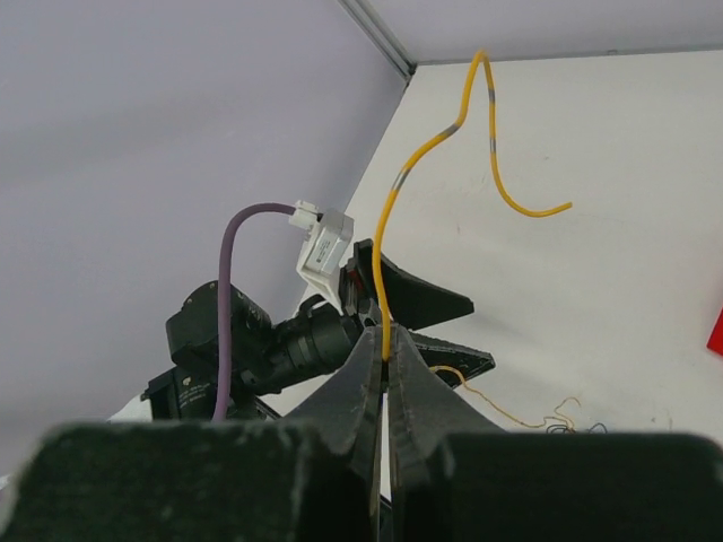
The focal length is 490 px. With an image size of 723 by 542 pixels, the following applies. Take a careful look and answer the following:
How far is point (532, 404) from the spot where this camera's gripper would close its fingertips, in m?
0.485

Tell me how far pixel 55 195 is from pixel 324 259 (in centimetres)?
50.2

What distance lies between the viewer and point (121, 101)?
700mm

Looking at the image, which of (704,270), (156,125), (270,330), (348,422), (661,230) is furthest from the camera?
(156,125)

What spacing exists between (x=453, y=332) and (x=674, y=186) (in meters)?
0.331

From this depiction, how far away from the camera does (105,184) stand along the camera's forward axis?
0.715m

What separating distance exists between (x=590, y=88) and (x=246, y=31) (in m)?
0.537

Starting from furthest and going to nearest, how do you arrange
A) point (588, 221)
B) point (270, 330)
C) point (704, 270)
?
1. point (588, 221)
2. point (704, 270)
3. point (270, 330)

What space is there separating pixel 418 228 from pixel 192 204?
36.7cm

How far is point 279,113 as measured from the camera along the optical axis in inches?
33.96

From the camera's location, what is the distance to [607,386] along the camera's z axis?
52.5cm

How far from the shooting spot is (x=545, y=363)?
580 millimetres

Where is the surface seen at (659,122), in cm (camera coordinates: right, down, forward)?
(38.5, -19.2, 60.6)

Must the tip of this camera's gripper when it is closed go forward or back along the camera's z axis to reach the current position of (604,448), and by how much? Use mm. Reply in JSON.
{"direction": "back", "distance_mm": 118}

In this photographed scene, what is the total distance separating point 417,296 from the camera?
1.530 feet

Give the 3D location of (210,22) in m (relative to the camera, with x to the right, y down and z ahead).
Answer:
(-0.226, -0.375, 0.749)

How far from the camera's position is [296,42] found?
849 mm

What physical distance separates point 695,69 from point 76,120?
81.7 centimetres

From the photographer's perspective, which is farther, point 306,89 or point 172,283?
point 306,89

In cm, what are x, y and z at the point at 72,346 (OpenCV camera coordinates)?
(-42.6, 11.2, 74.2)

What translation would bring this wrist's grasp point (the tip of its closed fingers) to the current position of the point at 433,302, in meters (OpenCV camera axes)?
(0.062, 0.011, 0.320)

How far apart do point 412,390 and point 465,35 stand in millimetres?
873

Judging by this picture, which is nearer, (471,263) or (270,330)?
(270,330)

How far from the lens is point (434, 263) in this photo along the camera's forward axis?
2.439 feet

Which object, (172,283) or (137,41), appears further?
(172,283)

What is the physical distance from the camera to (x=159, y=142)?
0.748 metres

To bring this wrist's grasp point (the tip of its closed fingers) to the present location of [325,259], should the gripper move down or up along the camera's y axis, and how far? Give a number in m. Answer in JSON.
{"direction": "up", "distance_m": 0.028}
